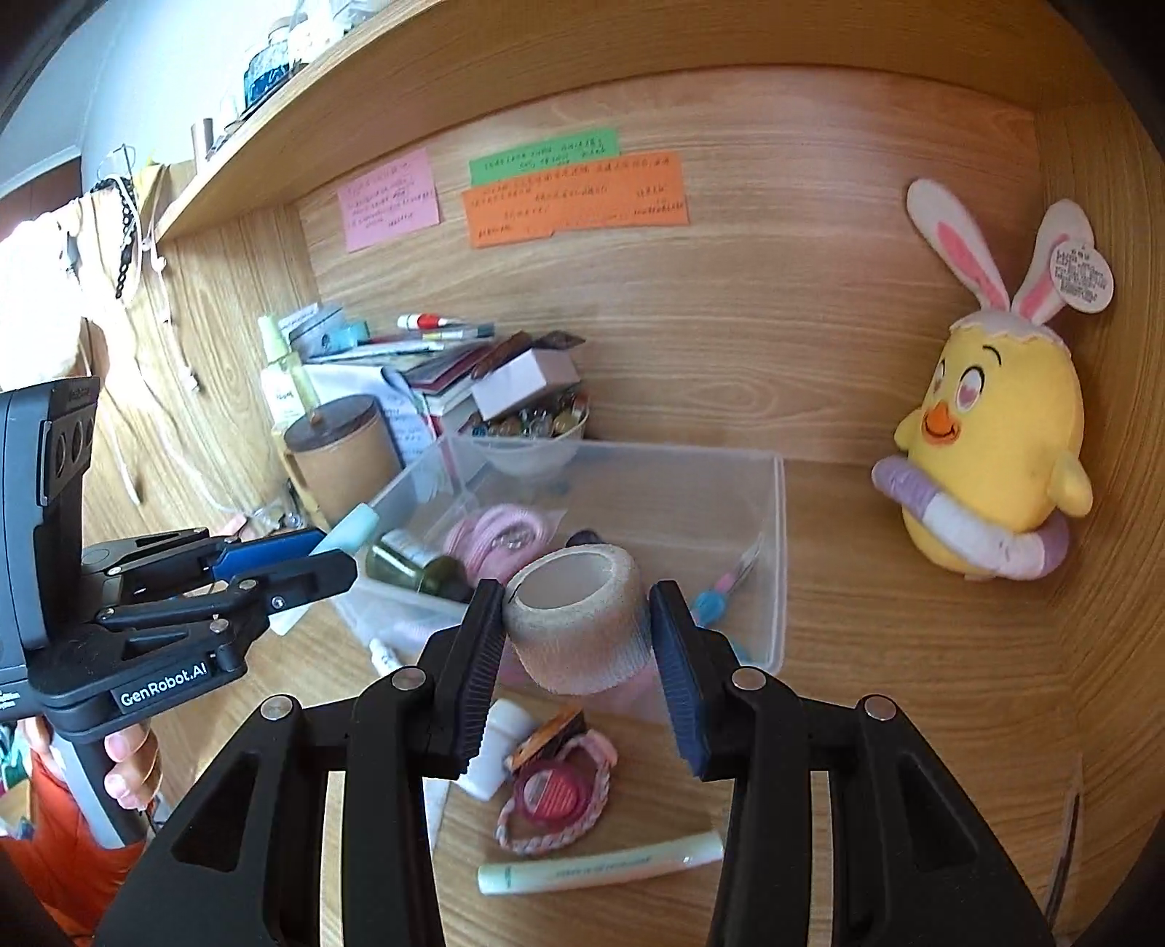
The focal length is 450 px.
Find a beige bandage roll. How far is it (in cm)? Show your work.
Position in the image: (572, 586)
Edge pixels: (510, 638), (646, 604)
Span in pixels = sqrt((646 - 510)^2 + (638 - 604)^2) = 140 px
True span ≈ 3.6 cm
Depth = focal length * true span / span in pixels = 450 * 3.6 / 140 = 11.6 cm
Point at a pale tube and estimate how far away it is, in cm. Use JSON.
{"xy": [685, 853], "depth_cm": 13.9}
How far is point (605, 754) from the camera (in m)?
0.185
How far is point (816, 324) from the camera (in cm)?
31.0
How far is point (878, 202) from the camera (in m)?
0.230
